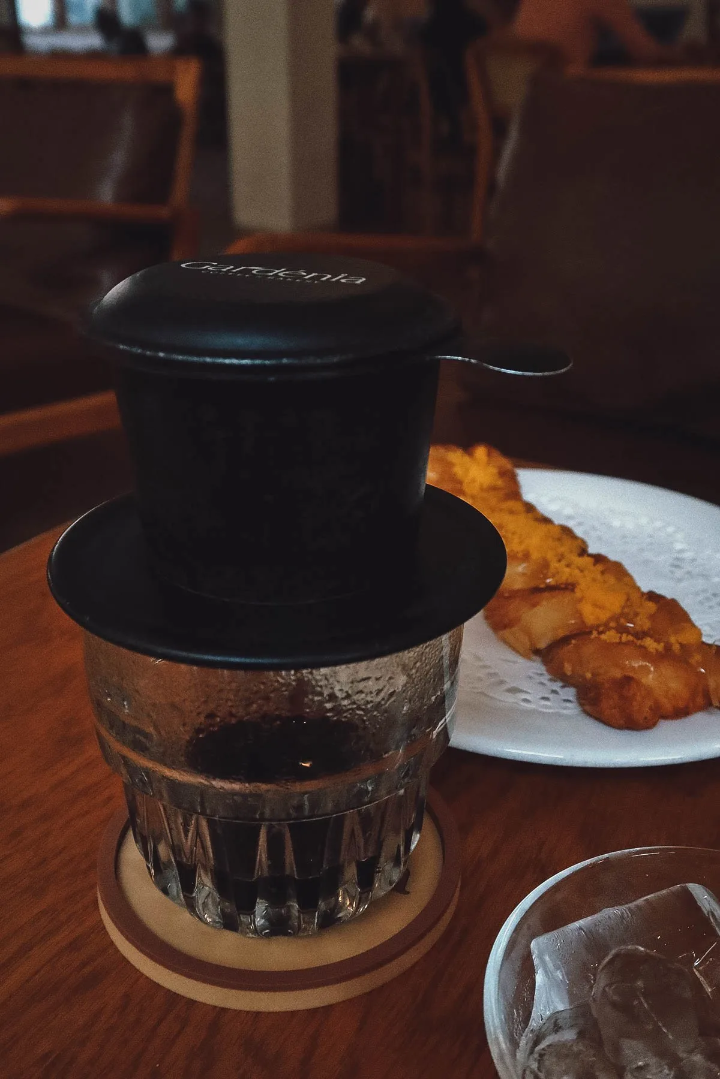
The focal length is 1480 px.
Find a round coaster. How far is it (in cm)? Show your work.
Pixel: (279, 956)
Opposite edges: (113, 940), (450, 917)
Apparent size = sqrt((450 - 113)**2 + (940 - 917)**2) = 338 px
True size ~ 8.1 cm
Distance = focal length * true size / apparent size = 1480 * 8.1 / 338 = 35.5 cm
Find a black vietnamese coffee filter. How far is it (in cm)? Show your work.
Pixel: (282, 469)
Opposite edges: (213, 663), (351, 261)
Apparent size = sqrt((351 - 213)**2 + (663 - 261)**2) = 425 px
True size ~ 8.8 cm
Distance = focal length * true size / apparent size = 1480 * 8.8 / 425 = 30.6 cm
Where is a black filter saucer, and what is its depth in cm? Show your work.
Pixel: (274, 632)
Opposite edges: (57, 600), (494, 590)
Apparent size = sqrt((494 - 57)**2 + (600 - 590)**2) = 437 px
True size ~ 9.3 cm
Distance = focal length * true size / apparent size = 1480 * 9.3 / 437 = 31.5 cm
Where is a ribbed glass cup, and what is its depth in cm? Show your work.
Pixel: (275, 779)
Opposite edges: (123, 779), (428, 776)
Apparent size = sqrt((428 - 123)**2 + (779 - 776)**2) = 305 px
True size ~ 7.0 cm
Distance = focal length * true size / apparent size = 1480 * 7.0 / 305 = 34.0 cm
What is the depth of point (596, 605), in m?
0.469
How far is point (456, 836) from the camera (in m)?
0.389
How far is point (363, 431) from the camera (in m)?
0.305
